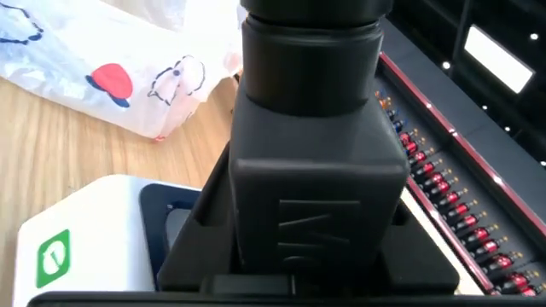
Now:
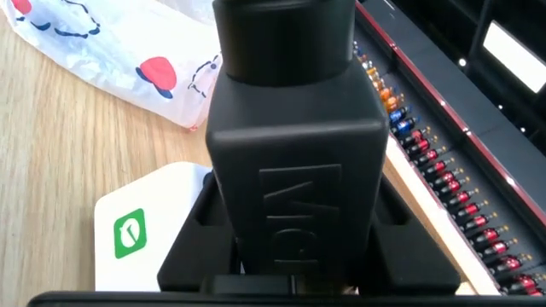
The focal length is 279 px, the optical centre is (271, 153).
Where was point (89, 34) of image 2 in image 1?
[29, 40]
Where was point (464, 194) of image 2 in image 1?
[454, 195]
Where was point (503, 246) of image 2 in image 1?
[494, 244]
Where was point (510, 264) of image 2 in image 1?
[502, 263]
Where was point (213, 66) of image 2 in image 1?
[176, 73]
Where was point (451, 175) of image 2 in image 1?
[440, 176]
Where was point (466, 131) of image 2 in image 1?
[452, 132]
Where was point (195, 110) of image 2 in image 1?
[159, 119]
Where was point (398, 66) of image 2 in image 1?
[384, 70]
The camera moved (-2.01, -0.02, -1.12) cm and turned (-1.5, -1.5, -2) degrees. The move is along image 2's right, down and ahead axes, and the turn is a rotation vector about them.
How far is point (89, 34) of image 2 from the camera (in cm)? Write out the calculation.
Same point in image 1: (29, 40)
Lens distortion: small
Corrected for the turn = (29, 40) rotated by (1.5, 1.5, 2) degrees = (43, 26)
Disparity in x = 43 - 89 = -46 px
Pixels from centre = 43 - 271 = -228 px
Depth = (focal length * move right - pixels from centre * move ahead) / disparity = (279 * (-2.01) - (-228) * (-1.12)) / (-46) = (-560.79 - 255.36) / (-46) = -816.15 / (-46) = 17.7 cm
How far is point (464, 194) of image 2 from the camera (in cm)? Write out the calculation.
Same point in image 1: (454, 195)
Lens distortion: small
Corrected for the turn = (454, 195) rotated by (1.5, 1.5, 2) degrees = (462, 195)
Disparity in x = 462 - 464 = -2 px, too small to triangulate
Estimated depth ≈ 168.5 cm
